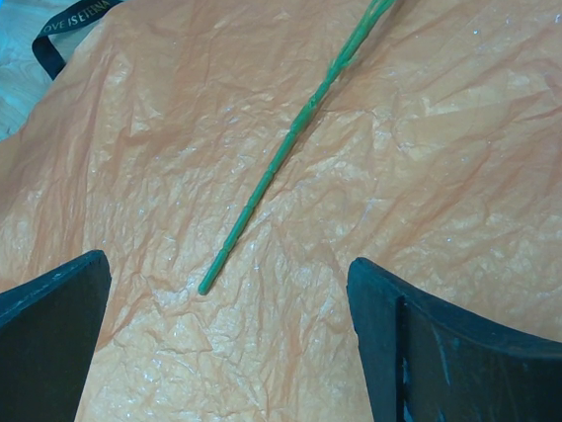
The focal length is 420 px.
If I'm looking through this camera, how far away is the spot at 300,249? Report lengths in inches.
9.8 inches

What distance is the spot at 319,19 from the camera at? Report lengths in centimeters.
29.8 centimeters

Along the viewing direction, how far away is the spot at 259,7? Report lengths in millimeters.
328 millimeters

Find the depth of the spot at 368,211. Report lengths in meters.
0.239 meters

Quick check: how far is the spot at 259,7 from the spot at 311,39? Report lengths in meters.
0.063 meters

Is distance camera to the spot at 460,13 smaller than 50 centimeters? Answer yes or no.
yes

